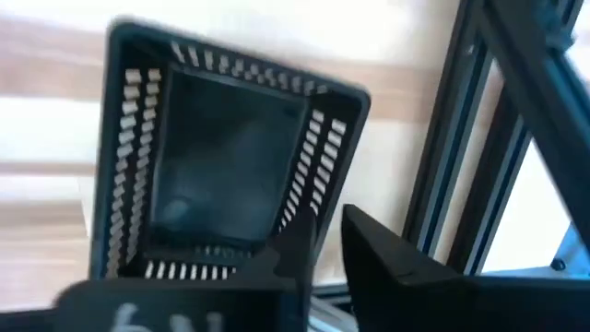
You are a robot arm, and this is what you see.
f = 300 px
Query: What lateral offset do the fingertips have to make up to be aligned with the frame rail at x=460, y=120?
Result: 10.3 centimetres to the right
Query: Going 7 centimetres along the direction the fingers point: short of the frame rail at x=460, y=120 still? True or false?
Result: true
